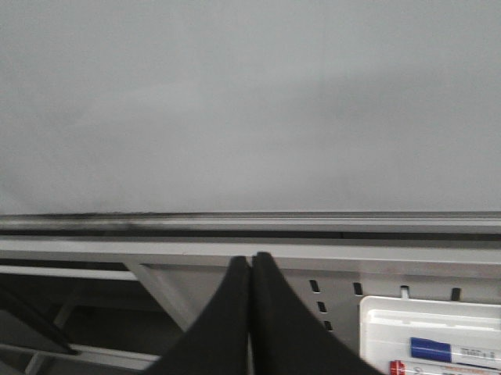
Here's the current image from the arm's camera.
- How much should the claw move across and up or down to aim at the white tray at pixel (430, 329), in cm?
- 15.7 cm right / 17.2 cm down.
- Say whether the blue-capped marker is less than 50 cm from the pincer tips. Reply YES or NO.
- YES.
- The bare whiteboard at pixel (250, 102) — how much sideways and how much up or down to line up, in cm?
- 0.0 cm left / 3.5 cm up.
- How far forward, along the gripper's axis, is the white tray from the tips of the jaws, in cm?
- 17.0 cm.
- How far does the arm still need to advance before the fingertips are even with the bare whiteboard, in cm?
- 12.3 cm.
